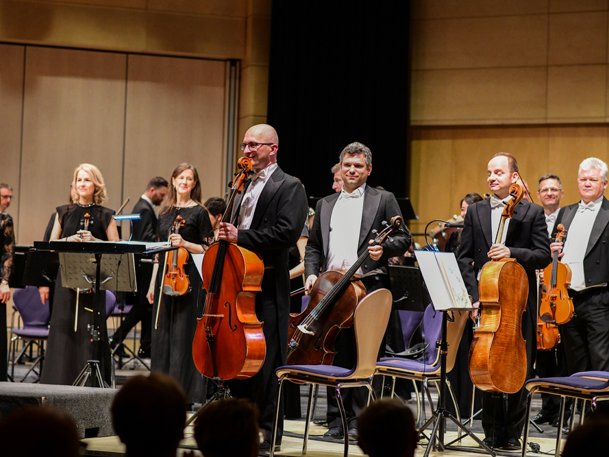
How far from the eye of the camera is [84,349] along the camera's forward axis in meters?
10.9

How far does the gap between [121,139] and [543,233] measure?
34.9ft

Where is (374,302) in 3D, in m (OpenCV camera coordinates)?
(0.33, 0.35, 7.72)

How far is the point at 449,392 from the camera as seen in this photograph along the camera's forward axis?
36.3ft

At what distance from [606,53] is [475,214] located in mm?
8775

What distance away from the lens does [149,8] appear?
727 inches

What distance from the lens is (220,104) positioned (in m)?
19.3

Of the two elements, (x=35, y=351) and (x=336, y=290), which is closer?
(x=336, y=290)

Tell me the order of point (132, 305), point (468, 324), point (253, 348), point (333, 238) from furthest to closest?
point (132, 305), point (468, 324), point (333, 238), point (253, 348)

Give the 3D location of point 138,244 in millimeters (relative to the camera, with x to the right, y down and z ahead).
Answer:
(-939, 89, 9274)

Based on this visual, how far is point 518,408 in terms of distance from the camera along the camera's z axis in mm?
8640

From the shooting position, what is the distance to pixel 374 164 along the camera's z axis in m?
18.3

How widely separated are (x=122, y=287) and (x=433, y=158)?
9046 mm

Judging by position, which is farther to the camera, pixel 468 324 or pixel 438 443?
pixel 468 324

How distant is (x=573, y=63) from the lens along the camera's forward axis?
58.0ft

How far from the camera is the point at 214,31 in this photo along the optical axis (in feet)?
61.9

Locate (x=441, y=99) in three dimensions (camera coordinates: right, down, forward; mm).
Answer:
(1568, -1482, 18734)

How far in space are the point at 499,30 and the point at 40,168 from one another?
537 cm

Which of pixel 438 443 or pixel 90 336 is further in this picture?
pixel 90 336

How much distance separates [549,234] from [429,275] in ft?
12.8

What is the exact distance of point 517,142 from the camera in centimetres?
1842

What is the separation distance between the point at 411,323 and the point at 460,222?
2.73 feet

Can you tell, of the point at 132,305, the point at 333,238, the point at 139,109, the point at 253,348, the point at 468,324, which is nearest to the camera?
the point at 253,348
